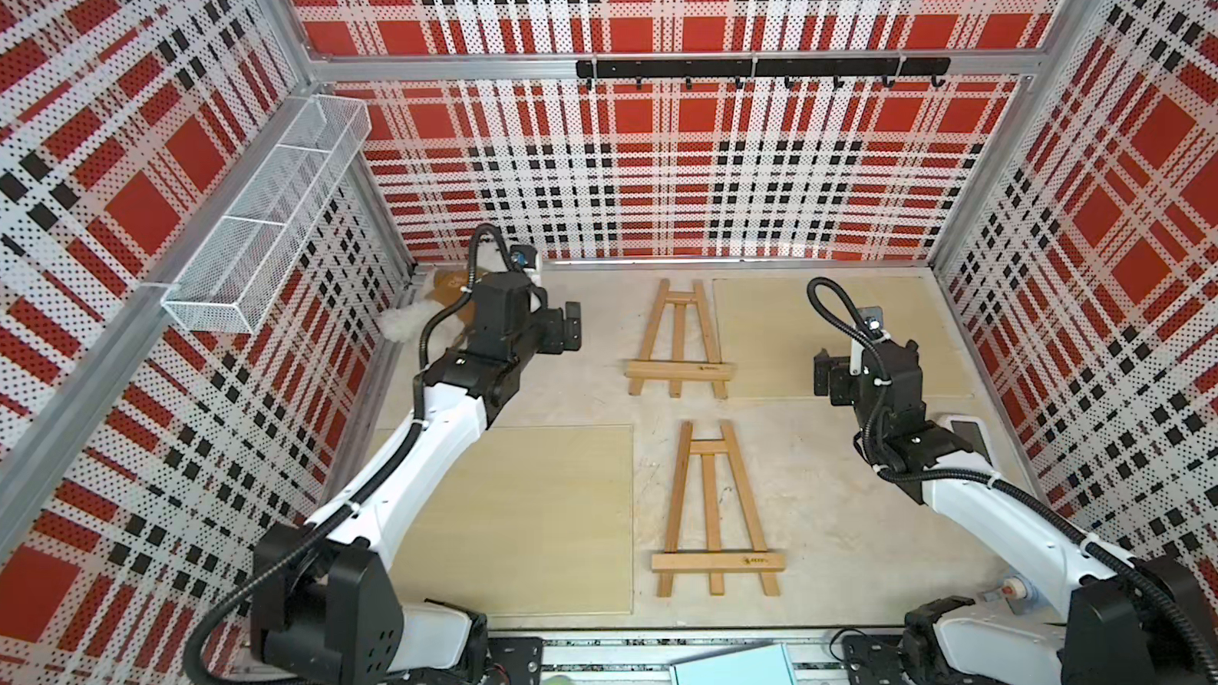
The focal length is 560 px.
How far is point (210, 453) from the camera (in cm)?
72.4
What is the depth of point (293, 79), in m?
0.907
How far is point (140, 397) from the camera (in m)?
0.627
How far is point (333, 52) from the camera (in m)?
0.904
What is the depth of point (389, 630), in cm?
44.7
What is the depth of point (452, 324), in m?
1.042
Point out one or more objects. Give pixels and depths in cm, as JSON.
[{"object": "green tape roll", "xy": [562, 683], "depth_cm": 74.1}, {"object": "black hook rail", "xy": [788, 67], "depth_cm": 90.1}]
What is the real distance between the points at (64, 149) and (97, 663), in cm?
51.9
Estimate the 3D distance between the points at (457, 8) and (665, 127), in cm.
38.7
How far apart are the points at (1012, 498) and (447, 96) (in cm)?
98.6
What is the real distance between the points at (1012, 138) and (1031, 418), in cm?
49.5
